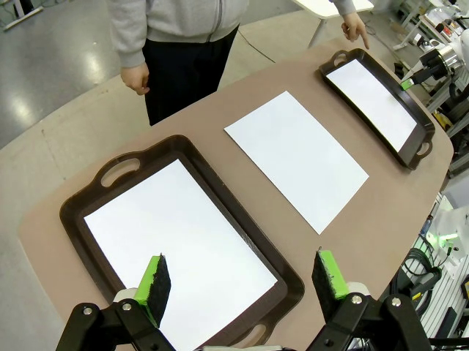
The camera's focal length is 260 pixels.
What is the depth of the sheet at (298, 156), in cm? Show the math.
Real size: about 29.2 cm
Edges: (257, 110), (344, 206)
Size in the image = sqrt((344 - 257)^2 + (206 - 110)^2) = 130 px
Depth = focal length * real size / size in the image = 260 * 29.2 / 130 = 58.4 cm
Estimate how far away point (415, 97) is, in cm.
74.0
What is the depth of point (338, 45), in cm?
78.7
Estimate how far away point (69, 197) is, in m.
0.42
